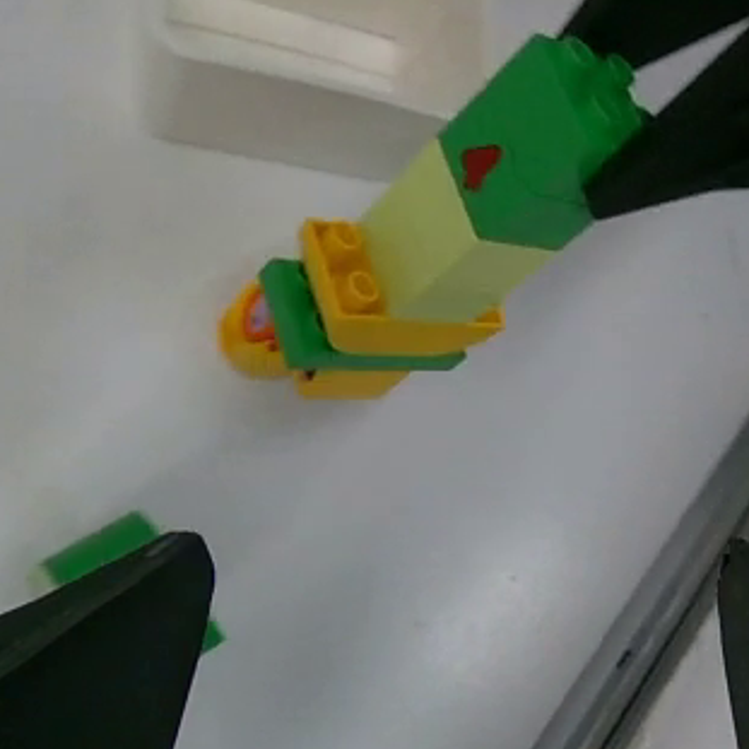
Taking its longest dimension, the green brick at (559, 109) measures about 2 inches.
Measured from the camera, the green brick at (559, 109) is 8 inches away.
